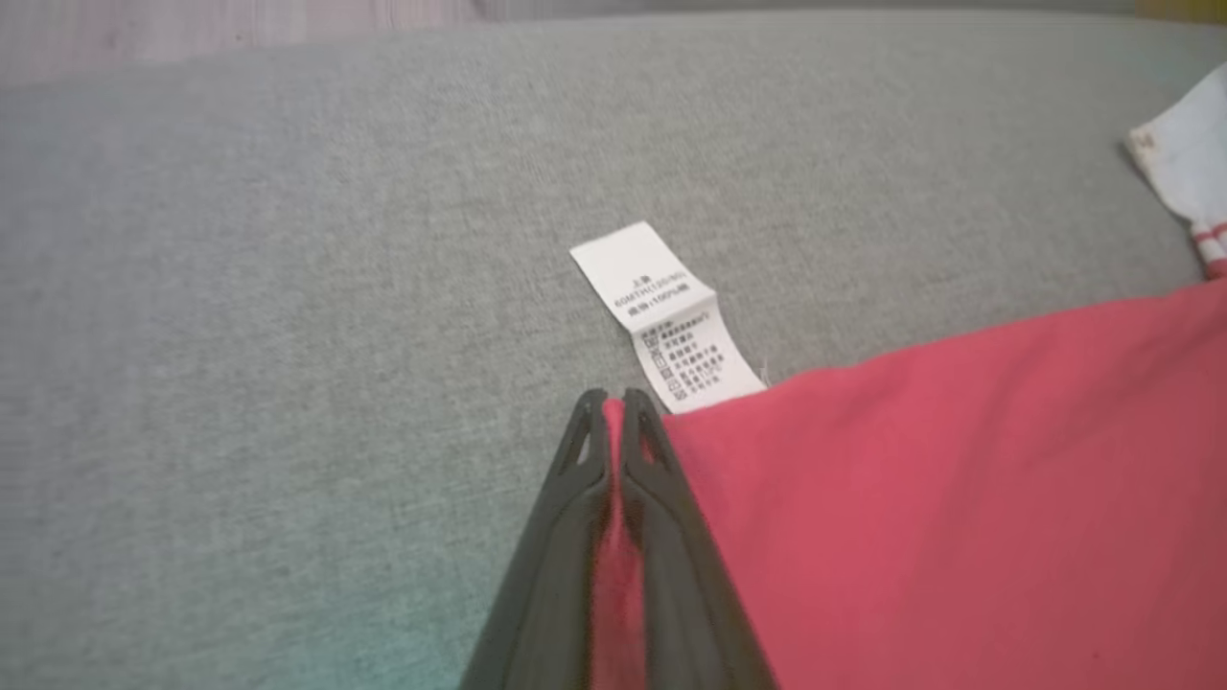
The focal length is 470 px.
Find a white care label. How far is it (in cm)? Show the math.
Location: (670, 321)
Endpoints: (617, 231), (719, 400)
Apparent size = sqrt((719 - 617)**2 + (400 - 231)**2) = 197 px
Actual size ~ 5.8 cm
Depth = focal length * actual size / apparent size = 470 * 5.8 / 197 = 13.8 cm
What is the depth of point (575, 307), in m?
0.130
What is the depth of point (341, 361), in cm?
11.8
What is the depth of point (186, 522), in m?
0.101
